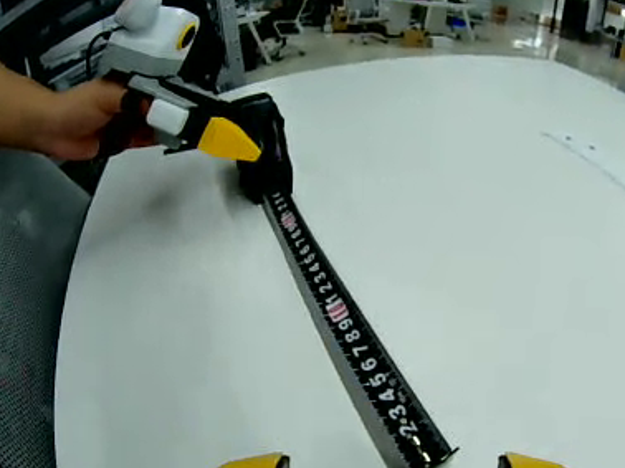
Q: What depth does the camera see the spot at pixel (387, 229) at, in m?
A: 0.254
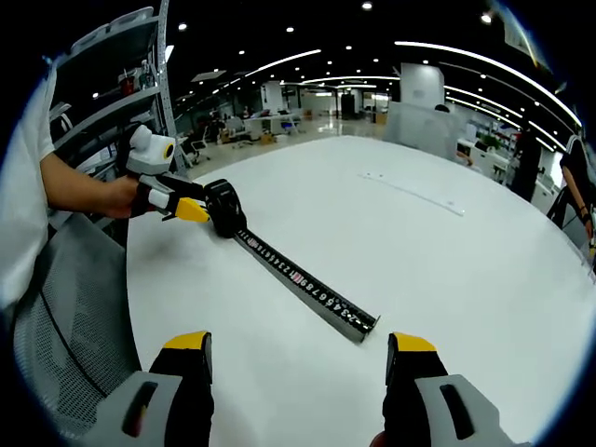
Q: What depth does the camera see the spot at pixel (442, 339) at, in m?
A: 0.147
